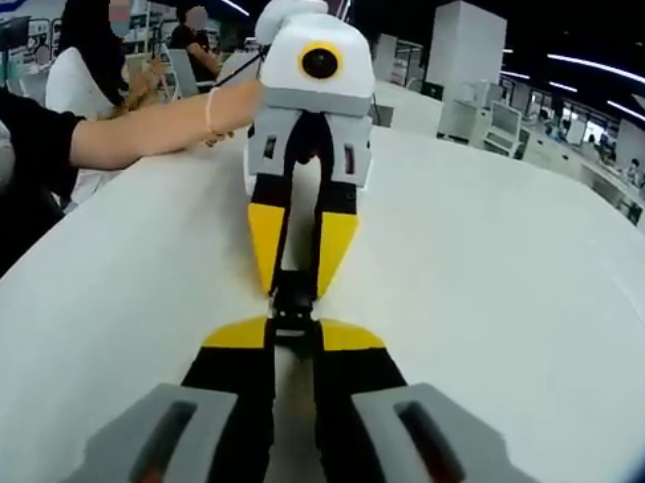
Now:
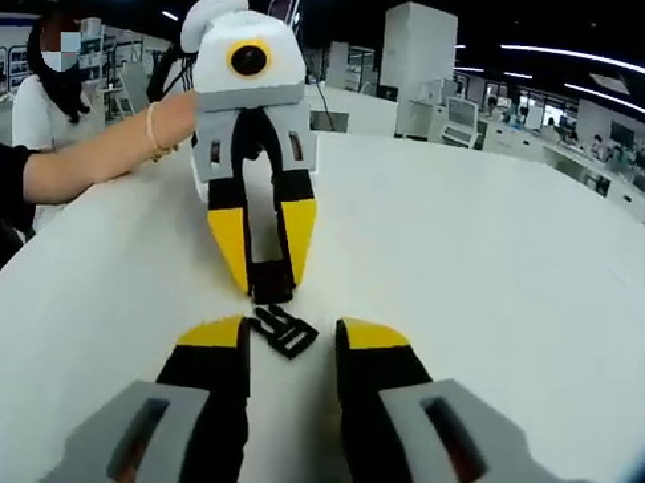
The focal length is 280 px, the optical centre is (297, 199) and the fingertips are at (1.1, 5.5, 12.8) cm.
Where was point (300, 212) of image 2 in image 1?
[339, 226]
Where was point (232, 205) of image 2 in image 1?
[276, 203]
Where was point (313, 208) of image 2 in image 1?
[354, 225]
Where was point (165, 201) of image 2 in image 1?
[214, 183]
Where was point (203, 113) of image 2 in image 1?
[265, 107]
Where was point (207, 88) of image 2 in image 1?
[274, 83]
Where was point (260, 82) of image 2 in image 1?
[328, 88]
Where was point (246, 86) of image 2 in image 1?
[312, 89]
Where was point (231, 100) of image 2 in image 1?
[295, 99]
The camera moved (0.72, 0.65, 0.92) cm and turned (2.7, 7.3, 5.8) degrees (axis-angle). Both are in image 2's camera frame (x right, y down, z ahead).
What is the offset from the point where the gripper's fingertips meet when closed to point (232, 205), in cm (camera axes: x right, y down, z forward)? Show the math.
In image 1: (276, 203)
Lens distortion: too large to triangulate
Depth by eye ≈ 16.0 cm
Right of the camera = (x - centre x) * depth / focal length = (232 - 297) * 16.0 / 280 = -3.7 cm
Down from the camera = (y - centre y) * depth / focal length = (205 - 199) * 16.0 / 280 = 0.3 cm
From the fingertips = (right, down, depth) - fingertips = (-3.7, 0.3, 16.0) - (1.1, 5.5, 12.8) = (-4.8, -5.2, 3.2) cm
Is that point where the fingertips would close? no
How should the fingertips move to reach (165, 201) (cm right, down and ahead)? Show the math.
In image 1: (214, 183)
Lens distortion: small
Without the rotation = (214, 183) rotated by (-2.7, -7.3, -5.8) degrees = (173, 206)
Parallax in x = 173 - 165 = 8 px, too small to triangulate
Depth by eye ≈ 25.5 cm
Right of the camera ≈ -13.1 cm
Down from the camera ≈ 0.1 cm
From the fingertips = (right, down, depth) - fingertips = (-13.1, 0.1, 25.5) - (1.1, 5.5, 12.8) = (-14.2, -5.4, 12.7) cm
Is that point where the fingertips would close? no
